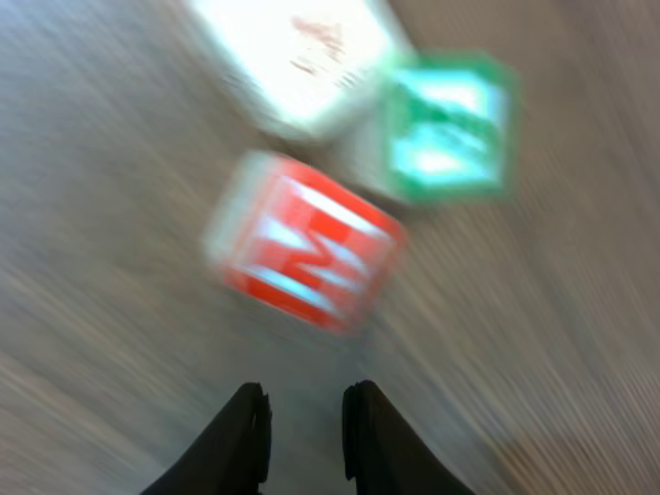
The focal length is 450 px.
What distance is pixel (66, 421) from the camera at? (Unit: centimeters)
I'd say 11.8 cm.
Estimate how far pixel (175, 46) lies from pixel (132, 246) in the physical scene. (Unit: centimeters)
Just about 5.1 cm.
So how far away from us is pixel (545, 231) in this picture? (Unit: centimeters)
15.8 cm, roughly.
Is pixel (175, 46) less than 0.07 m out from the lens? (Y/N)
N
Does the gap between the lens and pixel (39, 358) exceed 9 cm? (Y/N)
Y
